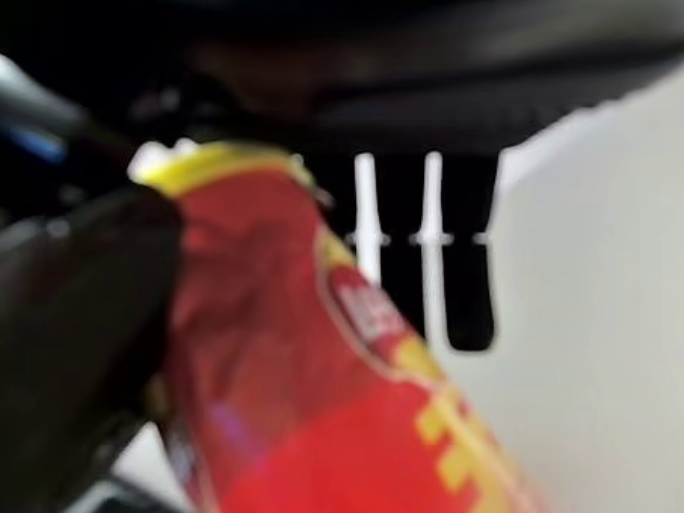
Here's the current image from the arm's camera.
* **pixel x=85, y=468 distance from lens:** 8.0 cm
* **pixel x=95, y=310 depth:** 6.8 cm
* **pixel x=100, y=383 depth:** 7.3 cm
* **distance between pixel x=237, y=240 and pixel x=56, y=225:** 2.5 cm
